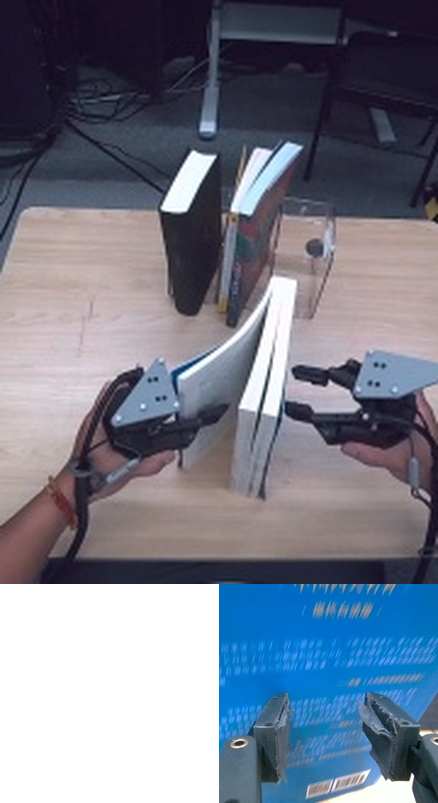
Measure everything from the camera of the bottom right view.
Point [339, 766] appears at a camera distance of 0.187 meters.
The depth of the back cover near [308, 652] is 0.094 meters.
In the depth comparison of point [416, 651] and point [269, 665], the closer one is point [269, 665].
Point [383, 790] is more remote from the camera than point [286, 687] by 0.145 meters.
Point [308, 671] lies at roughly 0.092 meters from the camera.
The camera sees point [380, 600] at a depth of 0.084 meters.
Measured in 3D, the distance from the back cover near [308, 652] to point [339, 766] is 0.129 meters.
